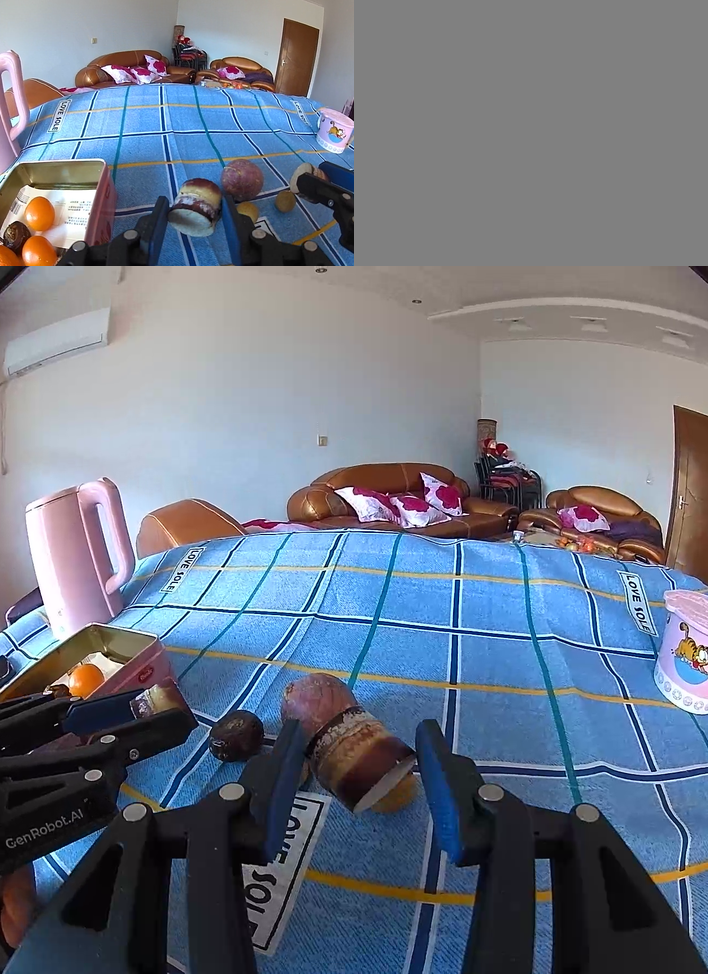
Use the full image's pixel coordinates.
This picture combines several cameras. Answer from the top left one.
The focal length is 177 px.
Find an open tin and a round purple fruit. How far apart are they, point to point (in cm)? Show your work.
Open tin: at (64, 167), depth ≈ 16.5 cm
Round purple fruit: at (242, 179), depth ≈ 18.1 cm
Offset across the image ≈ 20.2 cm
Depth offset = 18.1 − 16.5 = 1.6 cm
Total distance = √(offset across the image² + depth offset²) = √(20.2² + 1.6²) = 20.3 cm
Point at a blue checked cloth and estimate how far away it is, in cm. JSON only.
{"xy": [170, 120], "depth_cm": 32.8}
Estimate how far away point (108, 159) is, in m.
0.242
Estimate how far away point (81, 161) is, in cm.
16.3
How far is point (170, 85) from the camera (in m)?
0.391
